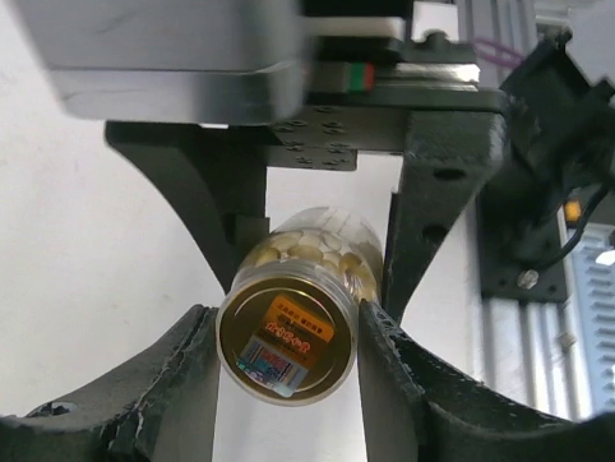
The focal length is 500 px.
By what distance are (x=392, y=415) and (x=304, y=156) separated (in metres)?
0.117

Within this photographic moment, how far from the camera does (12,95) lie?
1.567 feet

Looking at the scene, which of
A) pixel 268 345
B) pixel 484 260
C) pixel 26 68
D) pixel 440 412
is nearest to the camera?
pixel 440 412

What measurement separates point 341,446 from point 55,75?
316 mm

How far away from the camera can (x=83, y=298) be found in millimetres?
378

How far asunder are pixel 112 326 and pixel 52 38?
331 mm

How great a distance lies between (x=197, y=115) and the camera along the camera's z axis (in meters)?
0.080

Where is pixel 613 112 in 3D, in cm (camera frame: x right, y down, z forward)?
(18.4, -7.1, 30.9)

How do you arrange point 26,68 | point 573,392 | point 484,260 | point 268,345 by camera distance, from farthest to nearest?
point 26,68, point 484,260, point 573,392, point 268,345

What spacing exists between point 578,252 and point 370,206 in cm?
18.1

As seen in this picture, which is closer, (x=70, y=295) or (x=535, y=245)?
(x=70, y=295)

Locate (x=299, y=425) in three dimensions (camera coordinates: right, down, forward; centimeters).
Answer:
(-0.6, 13.5, 34.0)

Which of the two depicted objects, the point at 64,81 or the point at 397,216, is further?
the point at 397,216

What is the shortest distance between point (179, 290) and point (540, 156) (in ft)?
0.911

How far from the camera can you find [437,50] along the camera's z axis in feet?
0.404

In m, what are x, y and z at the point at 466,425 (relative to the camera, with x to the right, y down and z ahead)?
(0.020, 0.024, 0.061)

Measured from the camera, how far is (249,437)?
13.16 inches

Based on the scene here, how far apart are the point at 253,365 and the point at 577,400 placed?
0.322 metres

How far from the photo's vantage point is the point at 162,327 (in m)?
0.370

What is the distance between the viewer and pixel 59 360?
1.157 feet

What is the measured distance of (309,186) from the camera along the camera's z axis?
443mm

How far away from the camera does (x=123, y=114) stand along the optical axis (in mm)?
82
